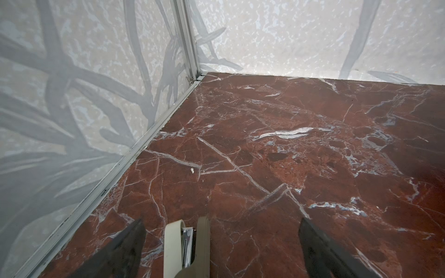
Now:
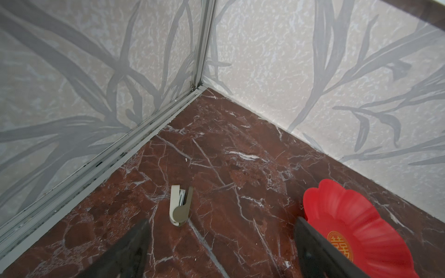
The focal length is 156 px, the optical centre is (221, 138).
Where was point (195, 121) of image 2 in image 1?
[197, 114]
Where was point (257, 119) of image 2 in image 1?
[287, 80]
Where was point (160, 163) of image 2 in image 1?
[152, 189]
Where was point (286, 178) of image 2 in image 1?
[381, 145]
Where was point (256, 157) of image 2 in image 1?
[309, 129]
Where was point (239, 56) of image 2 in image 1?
[231, 8]
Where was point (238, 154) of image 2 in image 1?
[275, 135]
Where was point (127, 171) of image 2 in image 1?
[100, 218]
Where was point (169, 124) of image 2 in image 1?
[162, 130]
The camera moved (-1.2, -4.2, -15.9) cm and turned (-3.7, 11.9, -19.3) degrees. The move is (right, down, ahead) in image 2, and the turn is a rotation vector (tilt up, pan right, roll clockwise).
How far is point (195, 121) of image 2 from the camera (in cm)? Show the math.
Match in image 1: (197, 114)
Lens distortion: small
Corrected for the turn = (197, 114) rotated by (3.7, -11.9, 19.3) degrees = (174, 90)
Parallax in y = 90 - 121 = -31 px
Pixels from centre = 90 - 138 = -48 px
Depth = (focal length * move down - pixels from centre * move ahead) / parallax = (156 * (-4.2) - (-48) * (-15.9)) / (-31) = (-655.2 - 763.2) / (-31) = -1418.4 / (-31) = 45.8 cm
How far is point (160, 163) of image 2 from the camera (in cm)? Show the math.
Match in image 1: (152, 189)
Lens distortion: small
Corrected for the turn = (152, 189) rotated by (3.7, -11.9, 19.3) degrees = (97, 150)
Parallax in x = 97 - 160 = -63 px
Pixels from centre = 97 - 221 = -124 px
Depth = (focal length * move right - pixels from centre * move ahead) / parallax = (156 * (-1.2) - (-124) * (-15.9)) / (-63) = (-187.2 - 1971.6) / (-63) = -2158.8 / (-63) = 34.3 cm
